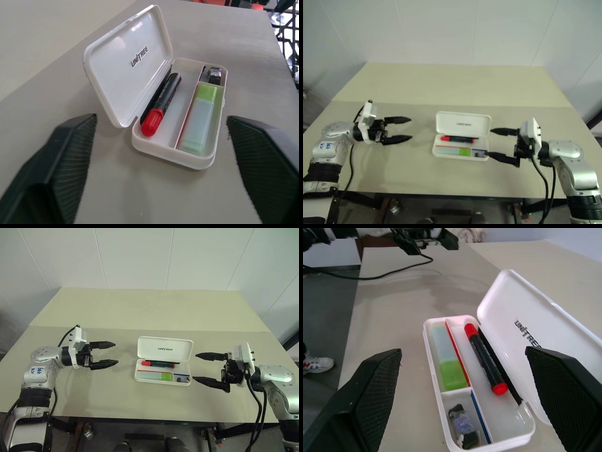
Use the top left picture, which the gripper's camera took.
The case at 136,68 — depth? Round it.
About 0.25 meters.
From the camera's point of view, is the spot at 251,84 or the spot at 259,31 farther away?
The spot at 259,31.
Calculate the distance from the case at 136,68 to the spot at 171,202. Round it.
About 0.15 meters.
